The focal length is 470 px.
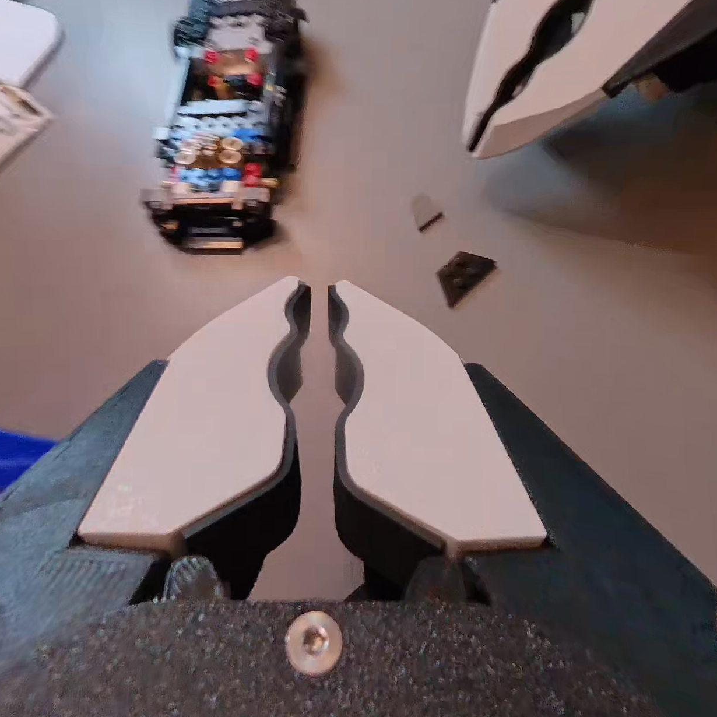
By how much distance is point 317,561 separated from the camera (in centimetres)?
19.8

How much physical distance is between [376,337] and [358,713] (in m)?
0.07

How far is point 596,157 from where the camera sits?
237 mm

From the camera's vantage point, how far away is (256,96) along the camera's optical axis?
255mm

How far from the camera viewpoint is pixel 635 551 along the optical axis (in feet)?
0.22

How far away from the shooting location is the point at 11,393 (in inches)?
8.87

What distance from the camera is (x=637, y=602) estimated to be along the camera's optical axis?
0.06 m

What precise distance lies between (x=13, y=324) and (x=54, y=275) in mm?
33

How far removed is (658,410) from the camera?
0.20 metres

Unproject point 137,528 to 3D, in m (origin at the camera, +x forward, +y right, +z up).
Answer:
(0.063, -0.030, -0.023)

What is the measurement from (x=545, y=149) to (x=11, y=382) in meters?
0.30

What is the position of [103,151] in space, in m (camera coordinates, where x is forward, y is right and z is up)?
(0.262, -0.155, 0.126)

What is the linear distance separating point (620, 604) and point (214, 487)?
0.05m

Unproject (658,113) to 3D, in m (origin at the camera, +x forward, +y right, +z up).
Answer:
(0.241, 0.150, 0.125)

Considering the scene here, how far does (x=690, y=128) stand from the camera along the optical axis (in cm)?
23.7

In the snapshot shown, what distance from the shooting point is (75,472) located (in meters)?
0.07
